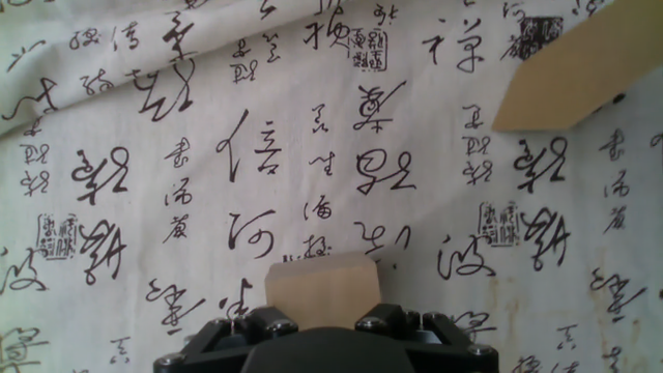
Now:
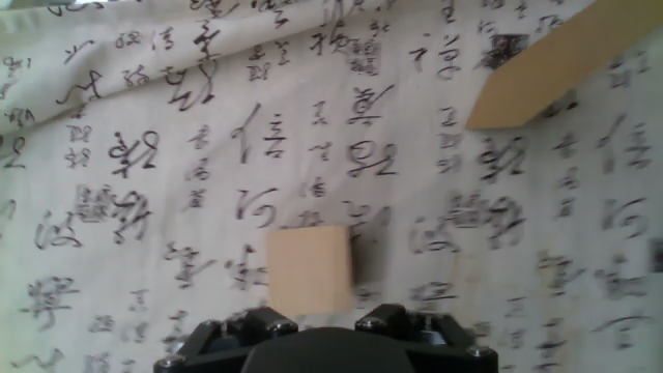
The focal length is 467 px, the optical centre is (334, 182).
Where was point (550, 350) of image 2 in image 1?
out of view
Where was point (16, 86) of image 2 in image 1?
out of view
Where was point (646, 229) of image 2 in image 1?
out of view
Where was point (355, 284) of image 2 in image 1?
hidden
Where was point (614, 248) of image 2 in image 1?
out of view
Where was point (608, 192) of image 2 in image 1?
out of view
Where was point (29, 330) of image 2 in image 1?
out of view
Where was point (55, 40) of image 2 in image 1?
out of view
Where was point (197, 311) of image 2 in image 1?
out of view
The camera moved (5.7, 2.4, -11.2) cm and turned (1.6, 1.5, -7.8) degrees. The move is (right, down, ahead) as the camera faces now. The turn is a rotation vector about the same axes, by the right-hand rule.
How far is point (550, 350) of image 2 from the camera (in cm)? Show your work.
Match in image 1: out of view, so can't triangulate
Estimated depth ~ 43.8 cm
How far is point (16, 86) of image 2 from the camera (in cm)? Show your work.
Match in image 1: out of view, so can't triangulate
Estimated depth ~ 41.9 cm
